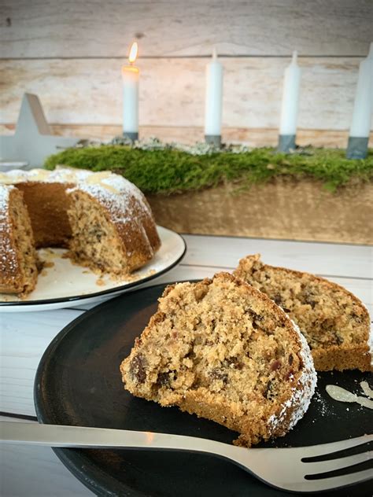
Grasp planning: width of the tall white candle near x=131, y=94? (in centimetres)
Answer:
1.7 centimetres
Give the true size of the tall white candle near x=131, y=94 along its longest axis. (in centimetres)
Answer:
10.5 centimetres
